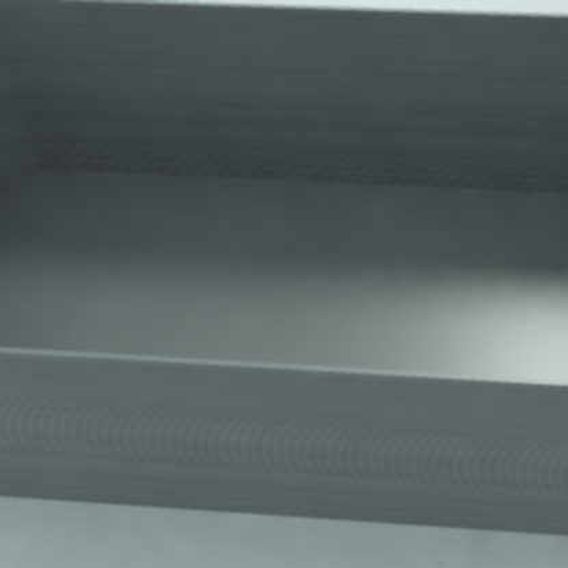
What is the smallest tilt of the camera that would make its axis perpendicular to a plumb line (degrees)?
51
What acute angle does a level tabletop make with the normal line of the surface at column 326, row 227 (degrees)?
90
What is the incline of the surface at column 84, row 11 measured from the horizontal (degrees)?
90
